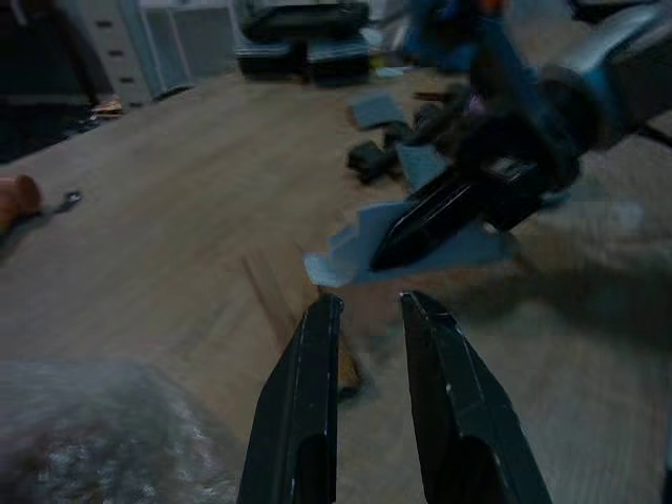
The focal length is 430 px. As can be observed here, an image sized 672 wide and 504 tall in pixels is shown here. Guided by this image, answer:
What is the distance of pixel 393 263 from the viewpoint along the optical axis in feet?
0.861

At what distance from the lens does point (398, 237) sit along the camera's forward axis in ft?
0.836

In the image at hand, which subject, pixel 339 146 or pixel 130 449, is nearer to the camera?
pixel 130 449

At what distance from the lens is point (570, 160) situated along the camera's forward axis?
9.48 inches

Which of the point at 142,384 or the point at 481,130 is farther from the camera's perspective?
the point at 481,130

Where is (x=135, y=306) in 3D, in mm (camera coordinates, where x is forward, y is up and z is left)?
(296, -37, 142)

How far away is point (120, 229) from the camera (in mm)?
378

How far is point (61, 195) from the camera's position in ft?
1.437

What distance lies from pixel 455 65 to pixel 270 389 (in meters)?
0.226

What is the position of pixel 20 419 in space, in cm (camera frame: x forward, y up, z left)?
(15.6, -6.1, 11.7)

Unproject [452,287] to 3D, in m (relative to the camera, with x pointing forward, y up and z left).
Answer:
(0.284, -0.023, -0.072)

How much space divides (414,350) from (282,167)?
0.375 metres

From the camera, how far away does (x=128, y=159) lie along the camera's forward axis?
49.8 cm

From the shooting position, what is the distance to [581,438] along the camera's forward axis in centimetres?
20.3

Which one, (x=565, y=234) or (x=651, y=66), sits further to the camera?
(x=565, y=234)

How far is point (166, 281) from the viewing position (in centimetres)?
31.4

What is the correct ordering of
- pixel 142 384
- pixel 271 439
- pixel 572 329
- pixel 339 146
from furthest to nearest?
pixel 339 146 → pixel 572 329 → pixel 142 384 → pixel 271 439

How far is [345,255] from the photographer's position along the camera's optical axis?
0.891 ft

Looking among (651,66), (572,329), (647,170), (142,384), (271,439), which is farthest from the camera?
(647,170)

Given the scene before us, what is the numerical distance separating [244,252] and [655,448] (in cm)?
27.3

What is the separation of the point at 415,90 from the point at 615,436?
0.512 meters

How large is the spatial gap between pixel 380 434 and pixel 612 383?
0.125 meters

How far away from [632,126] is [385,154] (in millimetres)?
208
